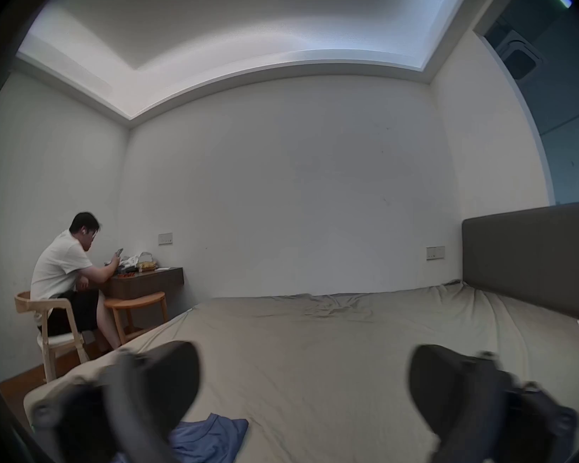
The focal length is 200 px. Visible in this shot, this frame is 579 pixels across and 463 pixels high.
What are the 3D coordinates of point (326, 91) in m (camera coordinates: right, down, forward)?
(0.283, -1.200, 1.436)

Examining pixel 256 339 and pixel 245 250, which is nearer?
pixel 256 339

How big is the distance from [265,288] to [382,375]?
3.527ft

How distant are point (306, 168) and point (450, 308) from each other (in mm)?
1280

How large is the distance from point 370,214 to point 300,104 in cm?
106.0

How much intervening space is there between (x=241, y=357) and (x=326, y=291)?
0.86m

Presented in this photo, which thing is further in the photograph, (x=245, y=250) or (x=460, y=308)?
(x=245, y=250)

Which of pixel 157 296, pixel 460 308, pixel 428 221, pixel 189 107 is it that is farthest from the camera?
pixel 189 107

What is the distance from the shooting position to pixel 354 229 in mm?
1342

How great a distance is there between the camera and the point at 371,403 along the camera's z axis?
0.32 m

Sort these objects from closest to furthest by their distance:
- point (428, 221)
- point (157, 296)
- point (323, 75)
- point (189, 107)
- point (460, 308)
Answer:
point (460, 308) → point (157, 296) → point (428, 221) → point (323, 75) → point (189, 107)

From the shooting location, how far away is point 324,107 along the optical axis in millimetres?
1426

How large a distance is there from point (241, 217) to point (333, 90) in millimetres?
1309

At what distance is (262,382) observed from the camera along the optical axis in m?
0.46

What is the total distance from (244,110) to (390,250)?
1.62 m

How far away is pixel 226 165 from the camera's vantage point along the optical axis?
1.50m

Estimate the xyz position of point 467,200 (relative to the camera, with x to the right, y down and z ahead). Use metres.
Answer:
(1.347, -0.270, 1.118)

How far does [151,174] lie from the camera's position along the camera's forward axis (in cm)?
161.8

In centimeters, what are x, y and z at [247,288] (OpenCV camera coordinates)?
(-31.5, 41.2, 142.5)

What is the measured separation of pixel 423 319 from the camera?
722 millimetres

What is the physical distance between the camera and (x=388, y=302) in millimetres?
1036

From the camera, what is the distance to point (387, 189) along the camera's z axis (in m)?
1.32
